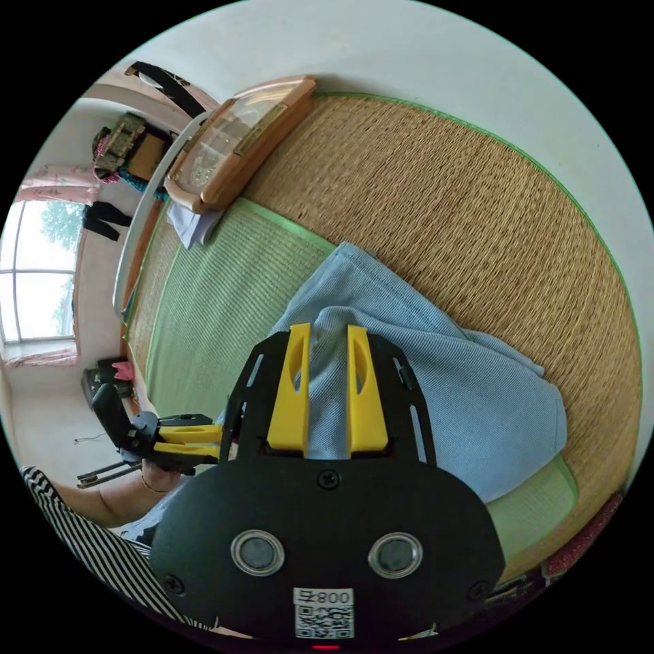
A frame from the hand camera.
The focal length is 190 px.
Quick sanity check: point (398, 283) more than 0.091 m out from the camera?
Yep.
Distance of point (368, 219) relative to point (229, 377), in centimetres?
Looks like 29.4 cm.
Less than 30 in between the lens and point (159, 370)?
Yep.
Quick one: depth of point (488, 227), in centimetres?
That's 13.6 cm.
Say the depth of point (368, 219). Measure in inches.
Point (368, 219) sits about 7.3 in away.
